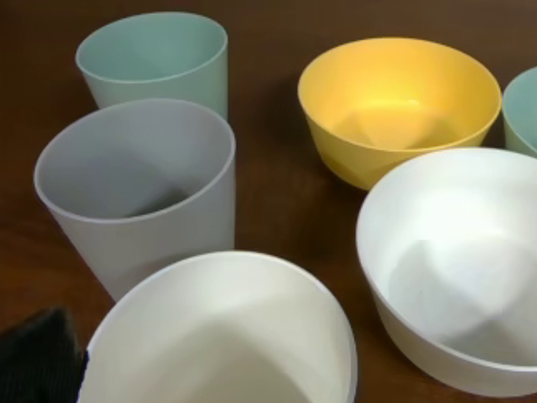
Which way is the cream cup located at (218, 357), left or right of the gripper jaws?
left
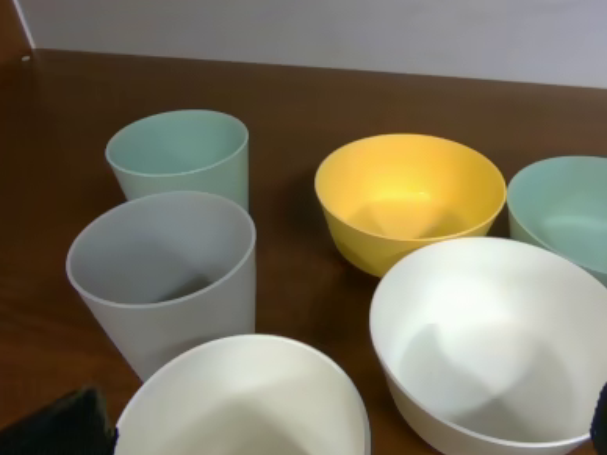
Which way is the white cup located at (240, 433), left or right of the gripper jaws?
left
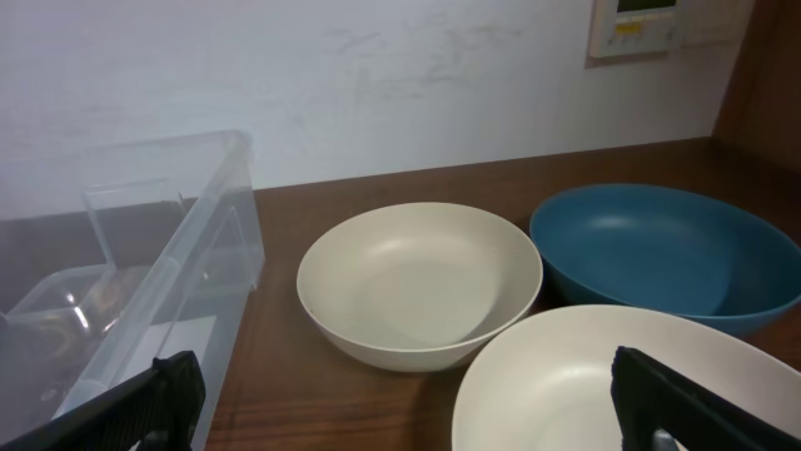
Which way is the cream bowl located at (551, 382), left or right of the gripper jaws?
right
